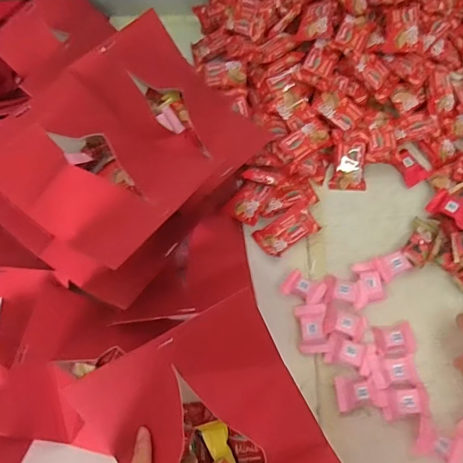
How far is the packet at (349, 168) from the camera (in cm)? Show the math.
Endpoints: (347, 140), (347, 190)
Physical size ~ 6.7 cm
Apparent size = 190 - 140 = 50 px
Focal length ~ 440 px
Depth = focal length * physical size / apparent size = 440 * 6.7 / 50 = 59.0 cm
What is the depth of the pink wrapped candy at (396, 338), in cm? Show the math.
Endpoints: (373, 337), (414, 338)
Physical size ~ 4.7 cm
Apparent size = sqrt((414 - 373)**2 + (338 - 337)**2) = 41 px
Depth = focal length * physical size / apparent size = 440 * 4.7 / 41 = 50.4 cm
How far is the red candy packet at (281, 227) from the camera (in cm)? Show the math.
Endpoints: (259, 247), (312, 213)
Physical size ~ 7.9 cm
Apparent size = sqrt((312 - 259)**2 + (247 - 213)**2) = 63 px
Depth = focal length * physical size / apparent size = 440 * 7.9 / 63 = 55.2 cm
